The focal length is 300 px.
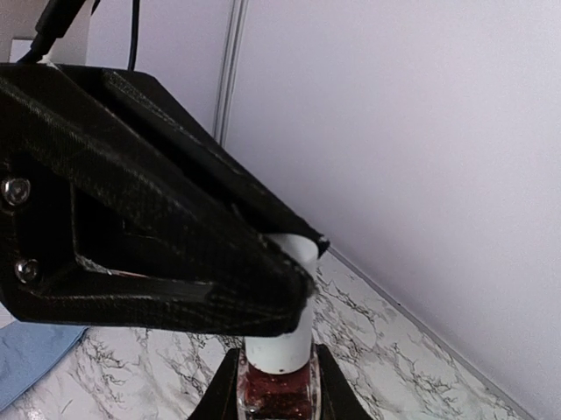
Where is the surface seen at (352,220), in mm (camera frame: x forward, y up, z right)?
(623, -28, 169)

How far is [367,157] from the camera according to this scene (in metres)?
0.556

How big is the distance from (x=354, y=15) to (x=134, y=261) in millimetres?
579

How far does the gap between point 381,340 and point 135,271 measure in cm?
53.6

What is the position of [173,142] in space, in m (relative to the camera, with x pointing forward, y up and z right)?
(0.066, 0.015, -0.023)

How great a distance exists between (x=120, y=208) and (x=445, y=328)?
2.130 ft

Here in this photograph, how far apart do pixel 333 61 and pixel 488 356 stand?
2.205 feet

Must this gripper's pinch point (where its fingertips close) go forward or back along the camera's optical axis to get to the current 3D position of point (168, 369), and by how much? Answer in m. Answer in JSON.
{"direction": "forward", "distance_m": 0.292}

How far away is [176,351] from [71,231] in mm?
415

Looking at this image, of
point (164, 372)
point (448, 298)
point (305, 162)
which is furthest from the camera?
point (305, 162)

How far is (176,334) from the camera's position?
437 millimetres

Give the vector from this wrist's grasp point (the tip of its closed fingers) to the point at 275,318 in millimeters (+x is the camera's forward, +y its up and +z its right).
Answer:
(-35, 29, -1)

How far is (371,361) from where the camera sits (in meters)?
0.458

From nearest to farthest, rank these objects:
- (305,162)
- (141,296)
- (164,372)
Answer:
(141,296), (164,372), (305,162)

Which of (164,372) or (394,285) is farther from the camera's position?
(394,285)

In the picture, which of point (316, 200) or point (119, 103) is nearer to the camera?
point (119, 103)

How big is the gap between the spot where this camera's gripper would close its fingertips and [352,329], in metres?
0.469

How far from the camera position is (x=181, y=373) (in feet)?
1.267

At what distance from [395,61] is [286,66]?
0.854ft

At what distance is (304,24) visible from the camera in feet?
1.826

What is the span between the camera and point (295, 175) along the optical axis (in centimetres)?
70.3

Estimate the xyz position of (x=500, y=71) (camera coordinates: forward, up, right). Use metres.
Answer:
(0.329, 0.203, 0.340)

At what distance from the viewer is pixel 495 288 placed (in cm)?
42.3

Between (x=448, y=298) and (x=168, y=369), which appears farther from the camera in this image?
(x=448, y=298)

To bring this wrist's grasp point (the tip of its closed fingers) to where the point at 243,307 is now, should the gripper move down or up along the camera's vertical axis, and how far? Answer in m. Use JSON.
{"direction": "up", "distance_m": 0.032}

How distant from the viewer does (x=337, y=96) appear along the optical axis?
1.844 feet

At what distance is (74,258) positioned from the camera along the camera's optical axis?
0.072m
